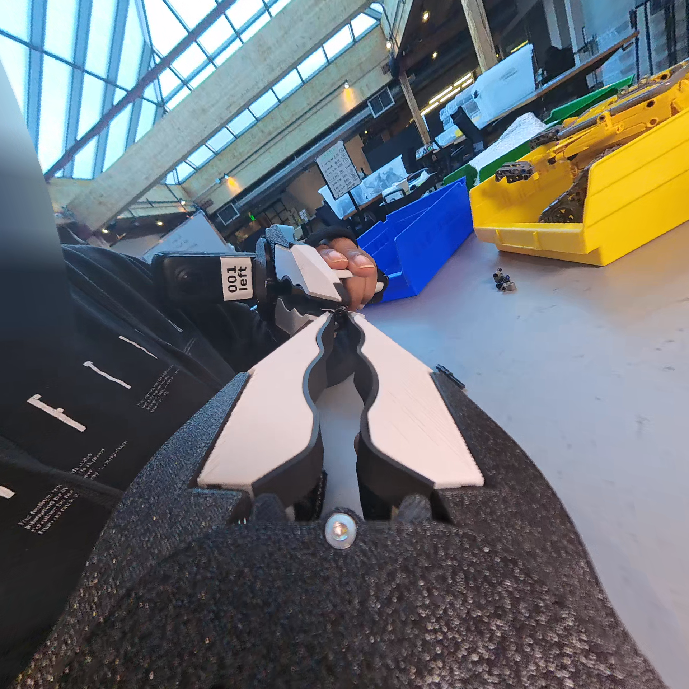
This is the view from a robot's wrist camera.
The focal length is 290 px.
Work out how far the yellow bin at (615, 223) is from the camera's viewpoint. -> Looks like 10.6 in.
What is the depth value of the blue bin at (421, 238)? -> Around 18.9 in.
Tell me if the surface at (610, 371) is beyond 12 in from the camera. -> Nope.
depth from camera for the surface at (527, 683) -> Roughly 1.5 in.
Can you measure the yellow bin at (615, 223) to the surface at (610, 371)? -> Roughly 6.4 in in a straight line.
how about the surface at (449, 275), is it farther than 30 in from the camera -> Nope.
